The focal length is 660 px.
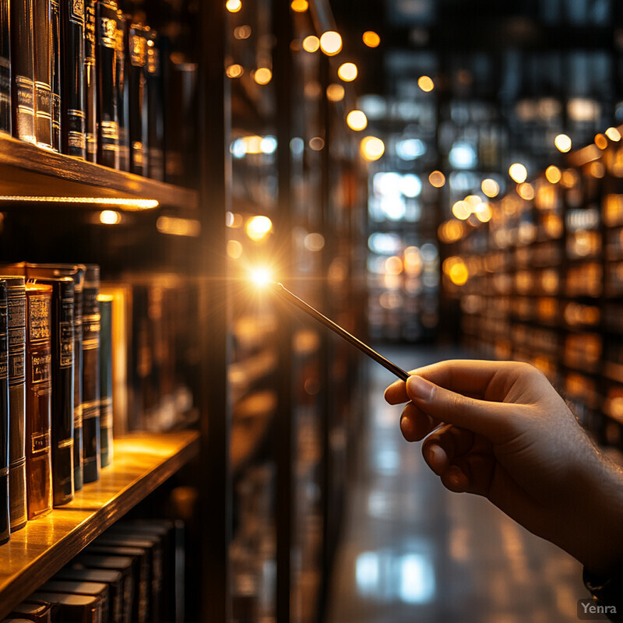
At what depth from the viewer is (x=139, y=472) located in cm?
105

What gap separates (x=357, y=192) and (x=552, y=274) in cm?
363

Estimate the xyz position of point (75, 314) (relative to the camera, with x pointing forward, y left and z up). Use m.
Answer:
(0.96, 0.34, 0.00)

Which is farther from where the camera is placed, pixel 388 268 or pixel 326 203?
pixel 388 268

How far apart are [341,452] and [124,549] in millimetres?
3650

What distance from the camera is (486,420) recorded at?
38.5 inches

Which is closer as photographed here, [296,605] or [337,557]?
[296,605]

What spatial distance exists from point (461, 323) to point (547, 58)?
634 cm

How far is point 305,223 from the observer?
2965mm

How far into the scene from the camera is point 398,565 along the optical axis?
144 inches

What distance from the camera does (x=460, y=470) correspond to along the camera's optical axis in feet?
3.90

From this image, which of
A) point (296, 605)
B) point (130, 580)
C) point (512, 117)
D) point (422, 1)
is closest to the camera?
point (130, 580)

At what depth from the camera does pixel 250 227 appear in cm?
278

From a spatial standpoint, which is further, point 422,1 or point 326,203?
point 422,1

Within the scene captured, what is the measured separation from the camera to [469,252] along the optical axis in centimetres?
1498

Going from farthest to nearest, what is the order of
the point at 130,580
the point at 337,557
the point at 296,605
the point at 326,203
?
the point at 337,557, the point at 326,203, the point at 296,605, the point at 130,580

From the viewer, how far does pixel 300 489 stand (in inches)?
109

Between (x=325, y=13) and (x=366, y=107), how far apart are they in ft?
40.8

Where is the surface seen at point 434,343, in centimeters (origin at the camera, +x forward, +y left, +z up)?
(1566, -289, -76)

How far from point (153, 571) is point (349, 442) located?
4.38 meters

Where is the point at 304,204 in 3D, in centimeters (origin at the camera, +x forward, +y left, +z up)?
(296, 3, 48)

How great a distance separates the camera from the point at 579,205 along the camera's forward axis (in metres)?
7.11

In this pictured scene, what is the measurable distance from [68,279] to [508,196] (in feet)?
35.3
